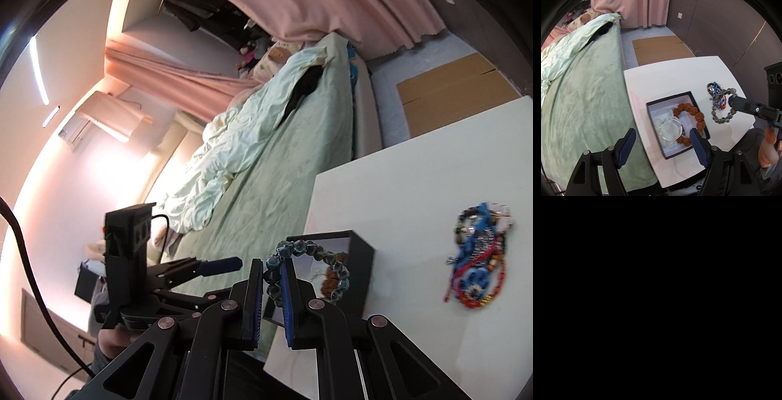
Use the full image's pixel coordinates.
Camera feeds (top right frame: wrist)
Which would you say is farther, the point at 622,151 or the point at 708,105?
the point at 708,105

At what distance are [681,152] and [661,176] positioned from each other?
9.4 centimetres

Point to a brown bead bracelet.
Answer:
(693, 111)

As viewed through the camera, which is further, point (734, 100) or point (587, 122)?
point (587, 122)

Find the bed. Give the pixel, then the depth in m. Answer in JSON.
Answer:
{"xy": [586, 90], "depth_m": 0.238}

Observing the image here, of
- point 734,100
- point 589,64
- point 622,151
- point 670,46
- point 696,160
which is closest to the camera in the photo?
point 622,151

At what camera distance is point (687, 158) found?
0.198 metres

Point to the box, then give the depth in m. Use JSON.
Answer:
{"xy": [677, 96], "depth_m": 0.199}

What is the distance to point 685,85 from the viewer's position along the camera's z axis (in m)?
0.276

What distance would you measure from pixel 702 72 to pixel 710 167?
327 millimetres

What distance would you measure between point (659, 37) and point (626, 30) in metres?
0.628

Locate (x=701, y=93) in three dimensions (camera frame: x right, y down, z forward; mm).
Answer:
(123, -36, 273)

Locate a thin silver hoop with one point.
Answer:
(670, 131)

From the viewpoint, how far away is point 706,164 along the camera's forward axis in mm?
61

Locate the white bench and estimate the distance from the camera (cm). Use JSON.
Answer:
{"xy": [669, 75], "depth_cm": 28.4}

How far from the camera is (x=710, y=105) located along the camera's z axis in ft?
0.854

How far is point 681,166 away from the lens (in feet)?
0.620

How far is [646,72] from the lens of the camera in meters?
0.280

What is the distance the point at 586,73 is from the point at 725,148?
56.4 cm

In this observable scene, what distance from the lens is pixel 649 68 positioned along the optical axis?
0.945ft

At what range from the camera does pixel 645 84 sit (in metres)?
0.262

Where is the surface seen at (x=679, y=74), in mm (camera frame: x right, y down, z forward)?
(56, -101, 290)
